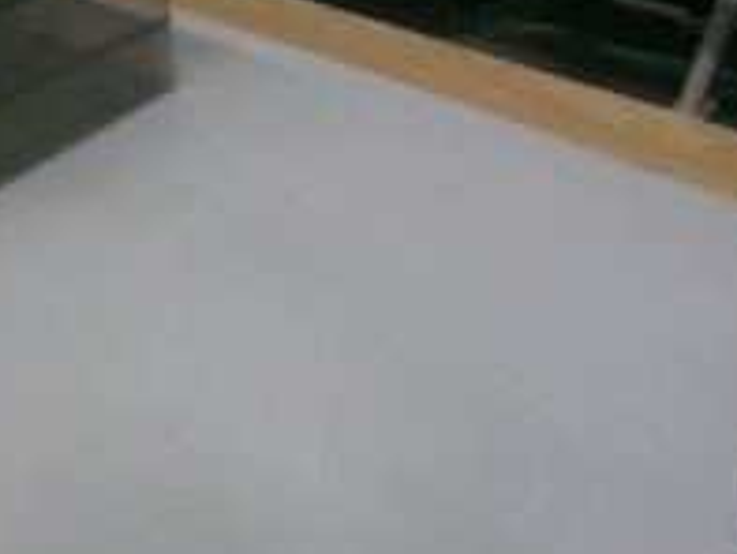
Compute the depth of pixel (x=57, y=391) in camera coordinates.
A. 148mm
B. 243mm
B
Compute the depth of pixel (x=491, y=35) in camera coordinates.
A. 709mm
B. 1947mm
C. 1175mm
B
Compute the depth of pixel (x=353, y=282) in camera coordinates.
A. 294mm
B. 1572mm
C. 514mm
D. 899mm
A
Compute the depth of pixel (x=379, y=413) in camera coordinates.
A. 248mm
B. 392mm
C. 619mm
A
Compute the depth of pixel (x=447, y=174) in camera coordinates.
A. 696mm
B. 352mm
B
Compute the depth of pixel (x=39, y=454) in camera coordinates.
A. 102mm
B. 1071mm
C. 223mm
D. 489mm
C
